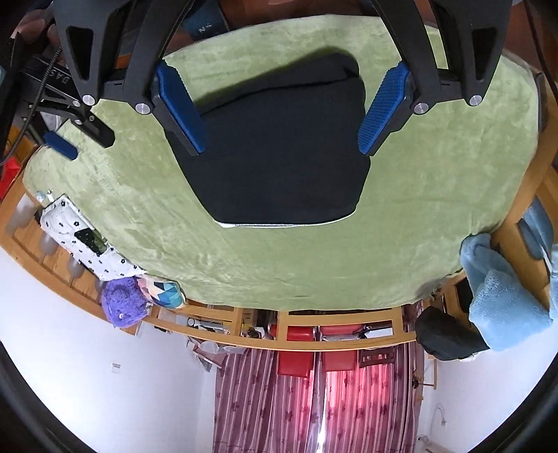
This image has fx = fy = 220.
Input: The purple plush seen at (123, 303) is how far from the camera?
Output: About 98.4 centimeters.
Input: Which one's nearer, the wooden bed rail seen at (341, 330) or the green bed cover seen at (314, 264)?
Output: Going with the green bed cover.
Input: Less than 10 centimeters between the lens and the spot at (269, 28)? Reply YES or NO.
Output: NO
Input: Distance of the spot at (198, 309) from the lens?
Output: Estimated at 120.3 centimeters.
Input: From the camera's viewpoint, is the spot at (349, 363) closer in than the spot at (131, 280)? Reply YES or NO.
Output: NO
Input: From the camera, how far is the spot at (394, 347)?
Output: Roughly 175.8 centimeters from the viewpoint.
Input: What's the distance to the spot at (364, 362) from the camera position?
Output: 174.2 centimeters from the camera.
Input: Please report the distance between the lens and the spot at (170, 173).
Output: 43.9 centimeters, roughly.
